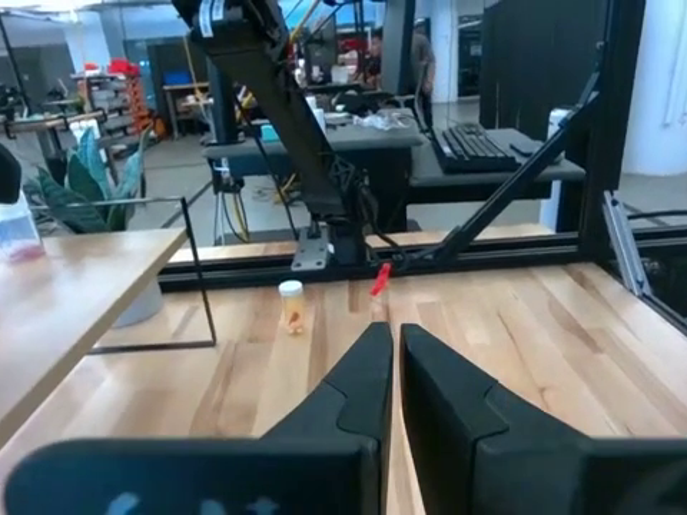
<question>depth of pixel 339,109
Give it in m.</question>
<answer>1.215 m.</answer>
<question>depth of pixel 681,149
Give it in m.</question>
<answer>3.429 m.</answer>
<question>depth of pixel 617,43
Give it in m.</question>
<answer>0.570 m.</answer>
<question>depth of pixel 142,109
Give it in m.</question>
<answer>3.985 m.</answer>
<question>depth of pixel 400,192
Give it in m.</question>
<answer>0.976 m.</answer>
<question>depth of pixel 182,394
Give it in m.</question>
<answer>0.466 m.</answer>
